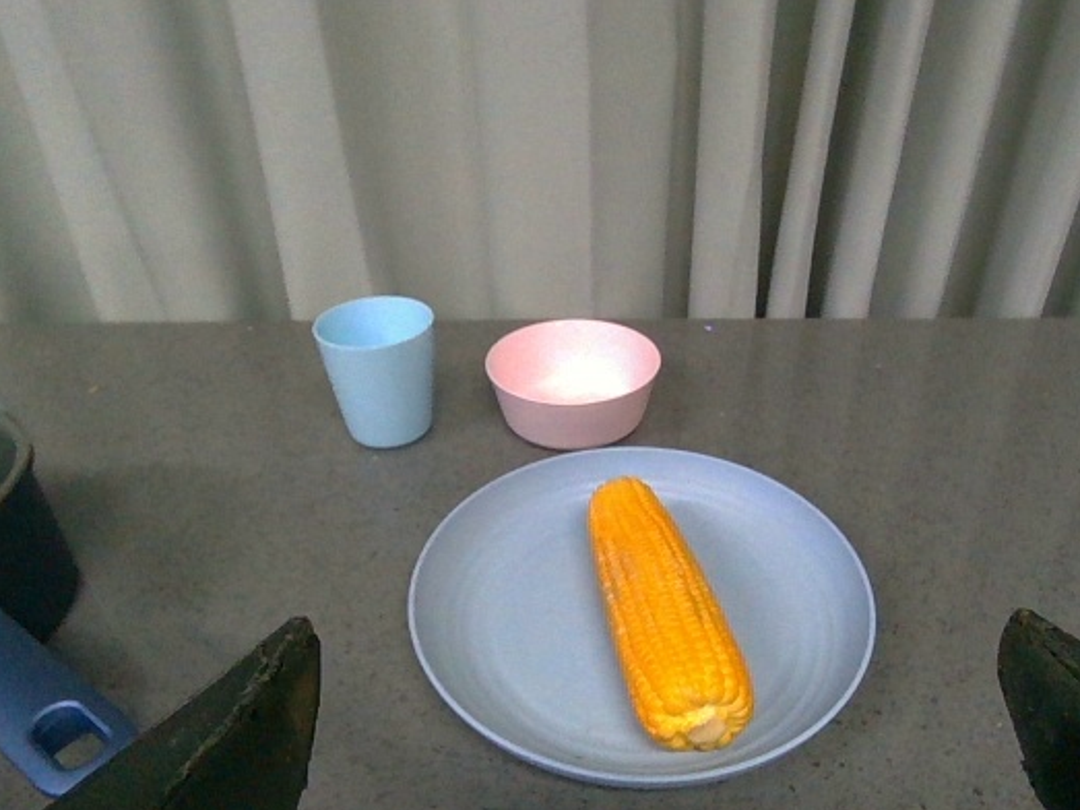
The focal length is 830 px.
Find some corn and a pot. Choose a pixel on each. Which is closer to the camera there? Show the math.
Corn: pixel (682, 664), depth ~ 33.2 cm
Pot: pixel (3, 575), depth ~ 36.7 cm
Comparison: 33.2 < 36.7
Closer to the camera: corn
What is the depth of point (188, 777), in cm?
7.1
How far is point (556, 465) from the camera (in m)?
0.478
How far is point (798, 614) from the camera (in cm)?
40.2
